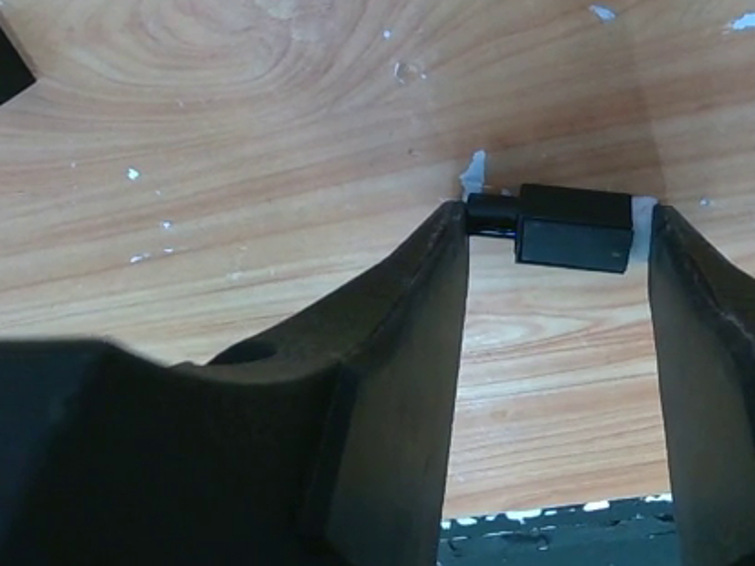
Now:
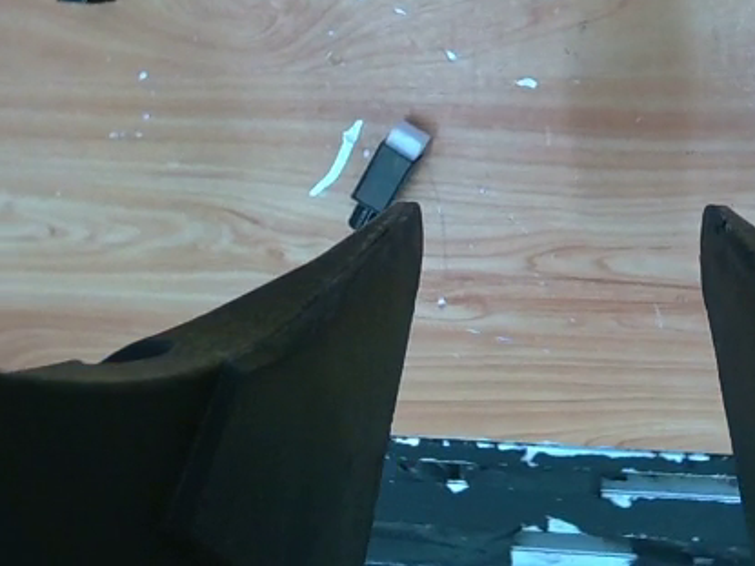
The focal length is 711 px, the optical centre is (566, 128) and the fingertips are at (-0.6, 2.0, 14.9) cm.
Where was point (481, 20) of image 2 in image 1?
out of view
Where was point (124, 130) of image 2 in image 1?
[146, 249]
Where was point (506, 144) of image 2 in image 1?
[729, 128]
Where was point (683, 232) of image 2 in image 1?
out of view
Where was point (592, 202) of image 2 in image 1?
out of view
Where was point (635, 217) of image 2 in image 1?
out of view
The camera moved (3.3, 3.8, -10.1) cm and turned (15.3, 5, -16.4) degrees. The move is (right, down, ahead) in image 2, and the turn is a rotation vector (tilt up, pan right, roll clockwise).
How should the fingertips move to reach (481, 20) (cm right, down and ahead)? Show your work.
Match in image 1: out of view, so can't triangulate
Depth: about 22.5 cm
Right of the camera = (x - centre x) * depth / focal length = (481 - 566) * 22.5 / 711 = -2.7 cm
Down from the camera = (y - centre y) * depth / focal length = (20 - 128) * 22.5 / 711 = -3.4 cm
From the fingertips = (right, down, depth) - fingertips = (-2.7, -3.4, 22.5) - (-0.6, 2.0, 14.9) = (-2.1, -5.4, 7.6) cm
Between the fingers? no
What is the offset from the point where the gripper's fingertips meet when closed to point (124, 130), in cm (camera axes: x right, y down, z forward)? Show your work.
Match in image 1: (146, 249)
Lens distortion: small
Without the rotation = (146, 249) rotated by (-15.3, -5, 16.4) degrees = (-21, 315)
Parallax in y = 315 - 130 = 185 px
Pixels from centre = 315 - 128 = 187 px
Depth = (focal length * move down - pixels from centre * move ahead) / parallax = (711 * 3.8 - 187 * (-10.1)) / 185 = (2701.8 - (-1888.7)) / 185 = 4590.5 / 185 = 24.8 cm
Right of the camera: about -15.6 cm
Down from the camera: about 0.1 cm
From the fingertips = (right, down, depth) - fingertips = (-15.6, 0.1, 24.8) - (-0.6, 2.0, 14.9) = (-15.0, -1.9, 9.9) cm
Between the fingers? no
